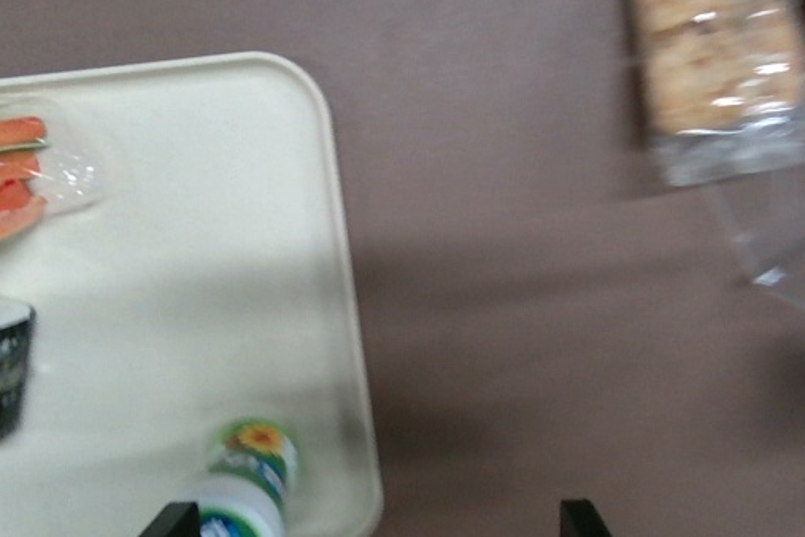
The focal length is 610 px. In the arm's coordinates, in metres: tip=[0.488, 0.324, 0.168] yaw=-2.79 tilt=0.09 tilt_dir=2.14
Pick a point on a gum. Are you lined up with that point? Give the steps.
Gum: at (240, 526)
Going straight down, the gripper lands at: (400, 324)
Error right in the picture ~ -0.068 m
Error up in the picture ~ -0.063 m
Picture right, in the arm's axes = (cos(yaw), sin(yaw)) = (cos(-2.79), sin(-2.79)) = (-0.939, -0.344)
Picture up, in the arm's axes = (-sin(yaw), cos(yaw)) = (0.344, -0.939)
Move = error right * picture right + error up * picture up = -0.068 * (-0.939, -0.344) + (-0.063) * (0.344, -0.939) = (0.042, 0.083) m
New position = tip + move = (0.488, 0.324) + (0.042, 0.083) = (0.530, 0.407) m
Distance to move = sqrt(0.042**2 + 0.083**2) = 0.093 m
Lined up (within 0.02 m)? 0.093 >= 0.02, so no
